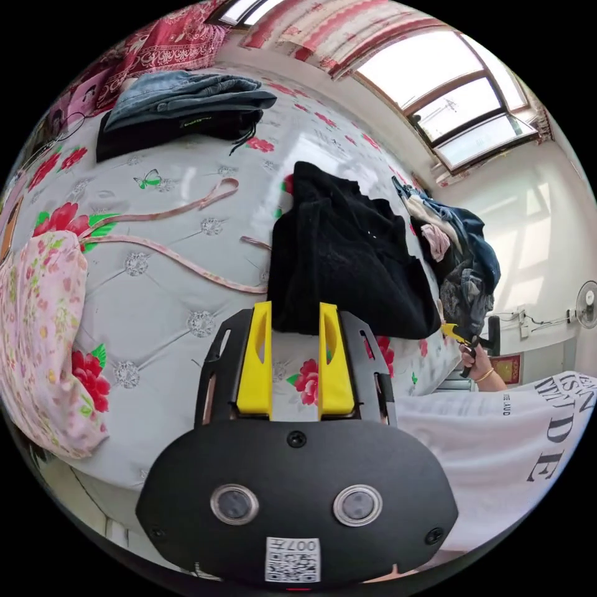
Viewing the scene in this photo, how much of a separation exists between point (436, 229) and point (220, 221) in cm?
124.4

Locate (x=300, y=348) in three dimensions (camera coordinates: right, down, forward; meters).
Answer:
(-0.001, 0.094, 0.359)

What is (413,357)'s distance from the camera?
0.589 m

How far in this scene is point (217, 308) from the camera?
29.1 cm

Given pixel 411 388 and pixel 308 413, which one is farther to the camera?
pixel 411 388

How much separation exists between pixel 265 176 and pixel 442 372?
50.08 inches

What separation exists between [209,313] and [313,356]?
22.9cm

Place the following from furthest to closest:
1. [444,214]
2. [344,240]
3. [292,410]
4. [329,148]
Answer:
1. [444,214]
2. [329,148]
3. [344,240]
4. [292,410]

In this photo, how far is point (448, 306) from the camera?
0.902 meters

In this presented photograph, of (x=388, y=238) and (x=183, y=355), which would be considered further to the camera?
(x=388, y=238)

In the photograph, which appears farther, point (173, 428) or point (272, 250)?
point (272, 250)

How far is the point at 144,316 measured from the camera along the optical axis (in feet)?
0.720

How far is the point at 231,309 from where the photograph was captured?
30.4 cm

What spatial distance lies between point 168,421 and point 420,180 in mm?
3667

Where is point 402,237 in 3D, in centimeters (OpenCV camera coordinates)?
(41.3, -27.1, 61.6)

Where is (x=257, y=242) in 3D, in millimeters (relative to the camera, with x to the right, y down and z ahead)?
(-96, -132, 362)

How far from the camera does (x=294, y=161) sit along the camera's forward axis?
509 millimetres

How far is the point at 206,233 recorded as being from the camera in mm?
305

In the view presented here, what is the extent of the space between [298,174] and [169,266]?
0.396 m

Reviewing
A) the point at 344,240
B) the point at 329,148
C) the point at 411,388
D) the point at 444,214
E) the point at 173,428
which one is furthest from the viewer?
the point at 444,214

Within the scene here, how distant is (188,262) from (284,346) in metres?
0.244

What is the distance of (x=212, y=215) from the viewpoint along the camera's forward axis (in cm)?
31.9

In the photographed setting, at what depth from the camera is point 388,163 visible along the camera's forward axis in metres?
1.290
